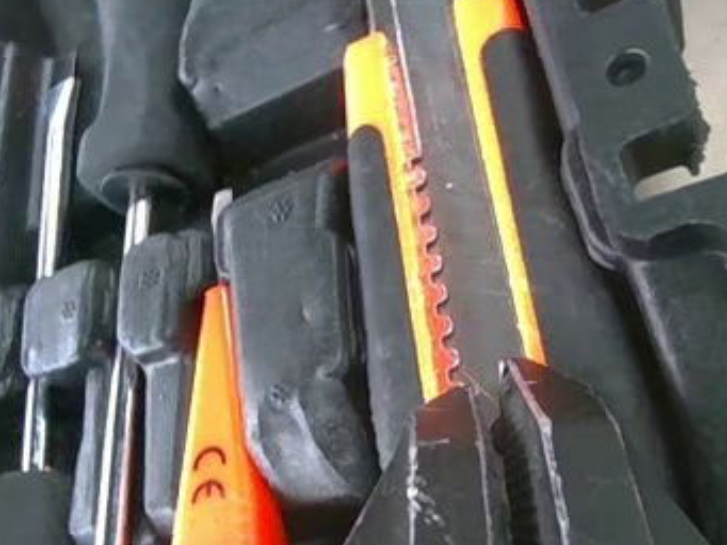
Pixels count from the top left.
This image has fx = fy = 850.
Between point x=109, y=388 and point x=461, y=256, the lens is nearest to point x=461, y=256.
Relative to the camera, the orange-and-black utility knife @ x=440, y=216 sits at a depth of 4.5 in.
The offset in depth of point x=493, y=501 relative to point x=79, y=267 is -3.0 in.
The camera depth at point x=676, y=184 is 4.0 in.
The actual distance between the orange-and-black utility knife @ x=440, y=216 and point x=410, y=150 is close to 0.5 in.
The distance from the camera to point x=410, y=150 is 4.8 in.
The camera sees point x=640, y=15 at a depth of 4.1 in.
